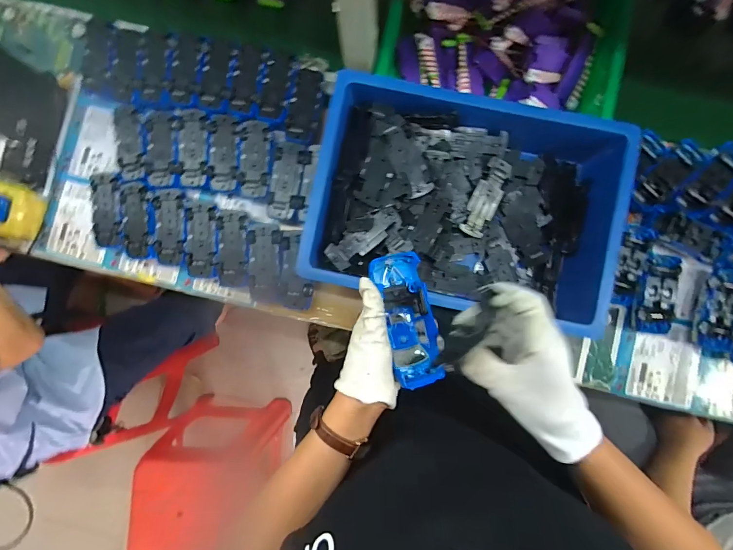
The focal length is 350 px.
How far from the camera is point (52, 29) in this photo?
65.2 centimetres

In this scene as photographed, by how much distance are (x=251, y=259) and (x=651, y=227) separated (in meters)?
0.667

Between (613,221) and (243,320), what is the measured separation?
1224 mm

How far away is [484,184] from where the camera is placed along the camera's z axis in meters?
0.552

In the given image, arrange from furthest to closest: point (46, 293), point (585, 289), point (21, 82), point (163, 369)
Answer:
point (163, 369), point (46, 293), point (21, 82), point (585, 289)

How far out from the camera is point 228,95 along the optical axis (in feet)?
1.935

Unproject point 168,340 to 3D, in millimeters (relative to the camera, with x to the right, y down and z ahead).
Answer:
(-461, 154, 808)

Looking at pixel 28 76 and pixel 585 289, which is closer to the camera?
pixel 585 289

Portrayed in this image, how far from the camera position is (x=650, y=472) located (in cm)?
77.4

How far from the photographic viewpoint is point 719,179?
553 millimetres

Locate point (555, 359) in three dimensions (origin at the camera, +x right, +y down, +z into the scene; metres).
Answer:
(0.156, 0.070, 0.286)

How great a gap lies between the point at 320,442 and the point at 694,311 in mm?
655

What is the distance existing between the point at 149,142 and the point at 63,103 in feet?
0.646

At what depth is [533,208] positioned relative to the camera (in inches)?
22.53

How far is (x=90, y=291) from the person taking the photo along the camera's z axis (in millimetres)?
1206

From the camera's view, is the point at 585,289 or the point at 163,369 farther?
the point at 163,369

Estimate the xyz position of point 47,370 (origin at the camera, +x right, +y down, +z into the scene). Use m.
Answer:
(-0.679, 0.202, 0.737)

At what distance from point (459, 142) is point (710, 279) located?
0.469 m

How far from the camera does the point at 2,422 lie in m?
0.630

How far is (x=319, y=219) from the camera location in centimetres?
51.0

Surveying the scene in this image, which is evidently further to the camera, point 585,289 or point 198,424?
point 198,424

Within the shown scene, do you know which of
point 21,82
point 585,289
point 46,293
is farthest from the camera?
point 46,293

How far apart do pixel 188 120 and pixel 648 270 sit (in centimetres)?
79.6
